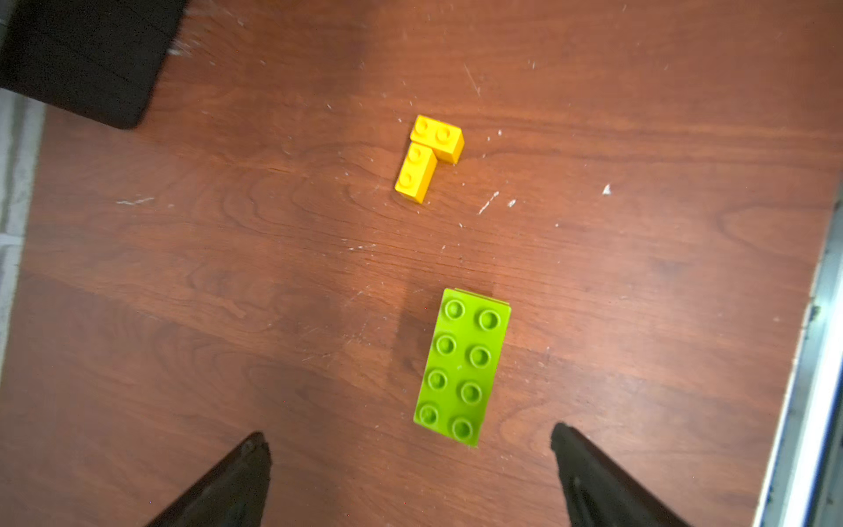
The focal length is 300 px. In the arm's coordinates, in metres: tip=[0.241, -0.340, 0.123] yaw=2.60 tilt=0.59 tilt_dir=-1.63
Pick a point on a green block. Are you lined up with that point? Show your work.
Green block: pixel (462, 364)
Spot straight below the gripper: (443, 392)
Gap right in the picture ≈ 0.010 m
Gap up in the picture ≈ 0.013 m
Picture right, in the arm's axes = (cos(yaw), sin(yaw)) = (cos(2.60), sin(2.60)) = (-0.857, 0.516)
Picture up, in the arm's axes = (-sin(yaw), cos(yaw)) = (-0.516, -0.857)
Move = gap right · picture right + gap up · picture up = 0.010 · (-0.857, 0.516) + 0.013 · (-0.516, -0.857) = (-0.015, -0.006) m
New position = tip + move = (0.241, -0.340) + (-0.015, -0.006) = (0.226, -0.346) m
Length of the move = √((-0.015)² + (-0.006)²) = 0.016 m
Lined up (within 0.02 m)? 0.016 < 0.02, so yes
